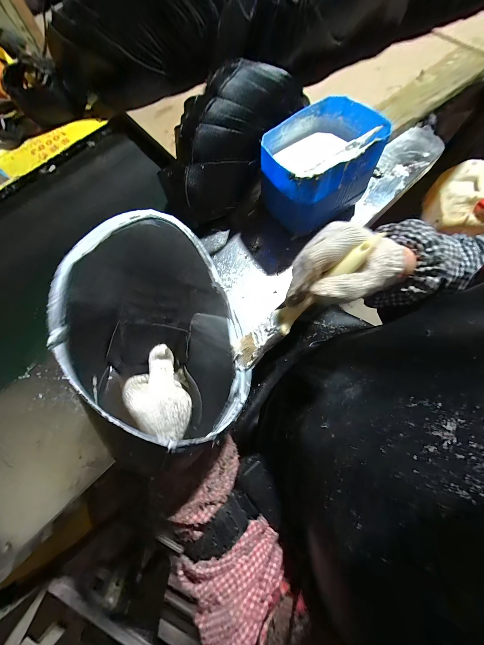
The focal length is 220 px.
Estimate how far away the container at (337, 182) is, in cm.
41.4
